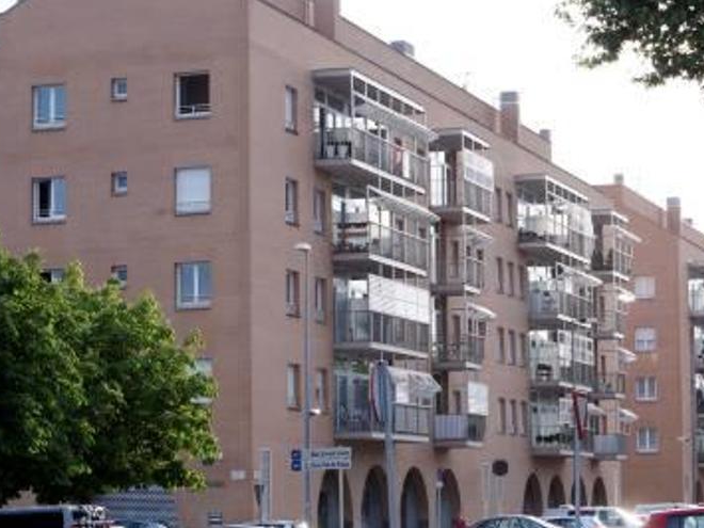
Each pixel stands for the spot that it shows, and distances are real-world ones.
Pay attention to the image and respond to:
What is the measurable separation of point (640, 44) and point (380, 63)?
4992cm

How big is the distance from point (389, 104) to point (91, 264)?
39.3 feet

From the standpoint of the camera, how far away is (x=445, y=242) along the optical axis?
70.1 meters

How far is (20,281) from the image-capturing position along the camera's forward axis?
3908cm

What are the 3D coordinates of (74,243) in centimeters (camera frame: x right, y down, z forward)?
(-810, -59, 5722)

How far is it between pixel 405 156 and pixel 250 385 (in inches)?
496

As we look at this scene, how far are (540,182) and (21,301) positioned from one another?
42959 millimetres

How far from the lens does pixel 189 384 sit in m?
47.5

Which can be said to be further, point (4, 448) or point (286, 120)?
point (286, 120)

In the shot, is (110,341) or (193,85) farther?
(193,85)

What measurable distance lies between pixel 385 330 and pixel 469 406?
948cm

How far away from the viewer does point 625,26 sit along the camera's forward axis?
18.5m

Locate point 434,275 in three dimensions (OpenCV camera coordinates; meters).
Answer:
(2.91, 0.41, 68.91)

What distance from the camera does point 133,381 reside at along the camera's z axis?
46.8 metres

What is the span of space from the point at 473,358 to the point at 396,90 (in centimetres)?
1045

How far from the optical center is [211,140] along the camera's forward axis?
183 feet

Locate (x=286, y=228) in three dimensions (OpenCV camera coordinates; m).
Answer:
(-1.91, -1.02, 57.03)

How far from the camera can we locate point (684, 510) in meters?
22.9

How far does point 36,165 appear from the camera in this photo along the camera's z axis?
191 feet

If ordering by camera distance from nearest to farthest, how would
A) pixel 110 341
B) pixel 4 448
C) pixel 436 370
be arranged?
pixel 4 448 → pixel 110 341 → pixel 436 370

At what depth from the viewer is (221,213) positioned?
55358mm

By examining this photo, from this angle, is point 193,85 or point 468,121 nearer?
point 193,85

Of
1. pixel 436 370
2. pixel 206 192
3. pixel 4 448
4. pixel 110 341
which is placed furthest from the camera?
pixel 436 370
